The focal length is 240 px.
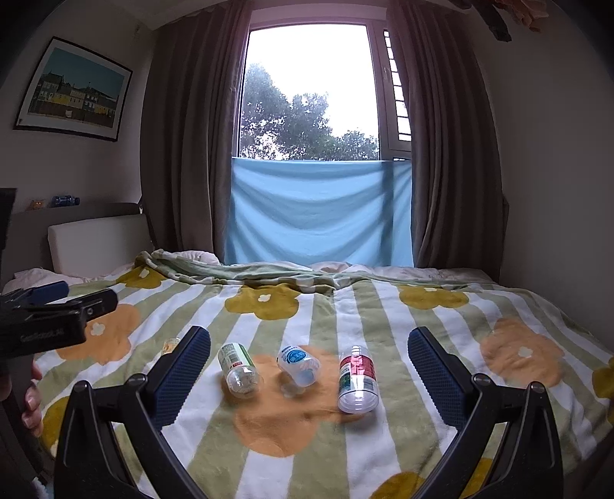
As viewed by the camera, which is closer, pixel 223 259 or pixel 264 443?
pixel 264 443

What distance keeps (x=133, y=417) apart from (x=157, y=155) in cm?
146.8

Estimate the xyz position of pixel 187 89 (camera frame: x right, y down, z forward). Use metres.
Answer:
(-0.699, -1.010, 0.968)

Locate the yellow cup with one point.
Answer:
(171, 344)

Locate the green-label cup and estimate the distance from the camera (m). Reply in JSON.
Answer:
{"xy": [238, 369], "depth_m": 0.362}

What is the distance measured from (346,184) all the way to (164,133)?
112.6cm

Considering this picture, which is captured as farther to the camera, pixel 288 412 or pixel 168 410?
pixel 288 412

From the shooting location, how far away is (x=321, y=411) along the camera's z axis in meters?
0.332

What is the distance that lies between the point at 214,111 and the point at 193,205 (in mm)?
535

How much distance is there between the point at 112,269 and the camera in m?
0.835

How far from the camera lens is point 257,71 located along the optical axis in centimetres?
115.1

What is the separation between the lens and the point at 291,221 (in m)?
1.323

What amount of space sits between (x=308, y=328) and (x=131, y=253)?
1.012m

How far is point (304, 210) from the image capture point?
130.8 cm

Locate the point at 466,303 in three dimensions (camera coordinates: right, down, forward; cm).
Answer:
(49.5, 13.0, 60.6)

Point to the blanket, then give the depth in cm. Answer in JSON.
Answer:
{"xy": [307, 434], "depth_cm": 28.6}

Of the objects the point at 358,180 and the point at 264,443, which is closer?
the point at 264,443

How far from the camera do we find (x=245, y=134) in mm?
1259

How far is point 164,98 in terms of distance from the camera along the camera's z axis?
0.969 meters

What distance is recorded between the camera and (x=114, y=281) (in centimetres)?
68.6
